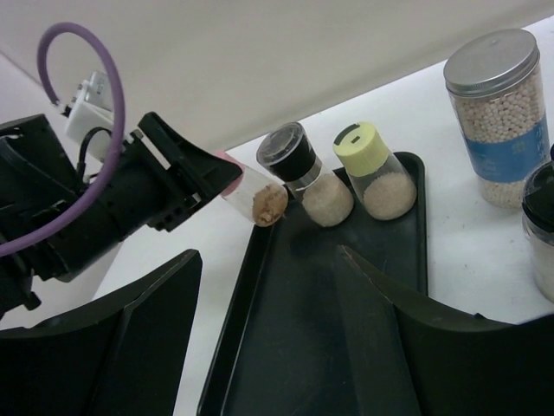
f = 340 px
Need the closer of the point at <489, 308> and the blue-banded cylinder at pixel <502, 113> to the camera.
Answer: The blue-banded cylinder at pixel <502, 113>.
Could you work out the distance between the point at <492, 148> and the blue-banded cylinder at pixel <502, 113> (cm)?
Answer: About 3.4cm.
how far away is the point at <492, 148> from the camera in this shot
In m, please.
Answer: About 0.268m.
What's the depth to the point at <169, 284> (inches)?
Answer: About 4.2in.
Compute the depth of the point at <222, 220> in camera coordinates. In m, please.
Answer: About 0.605m.
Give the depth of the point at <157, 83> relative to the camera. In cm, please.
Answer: About 69.9cm.
